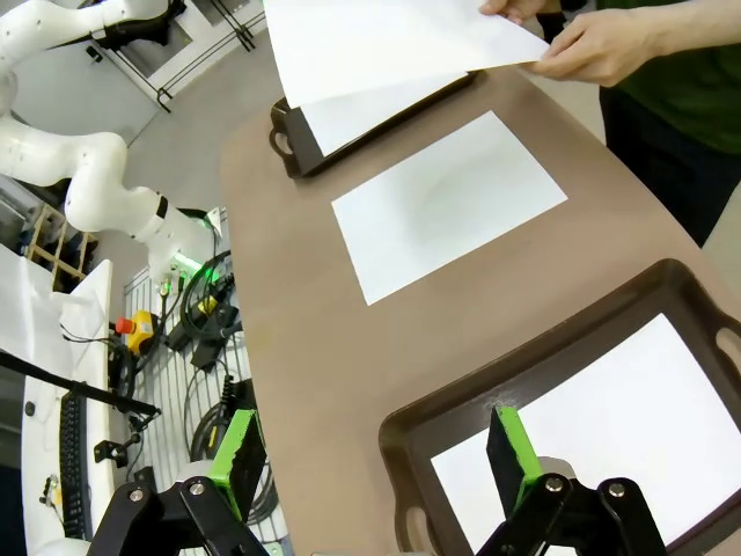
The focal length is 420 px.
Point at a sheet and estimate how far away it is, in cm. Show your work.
Position in the image: (467, 190)
Edge pixels: (349, 252), (530, 154)
Apparent size = √((530 − 349)² + (252 − 154)²) = 206 px
True size ≈ 29.7 cm
Distance = focal length × true size / apparent size = 420 × 29.7 / 206 = 60.6 cm
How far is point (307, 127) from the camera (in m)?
0.78
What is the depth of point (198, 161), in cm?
294.3
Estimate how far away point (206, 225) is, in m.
0.97
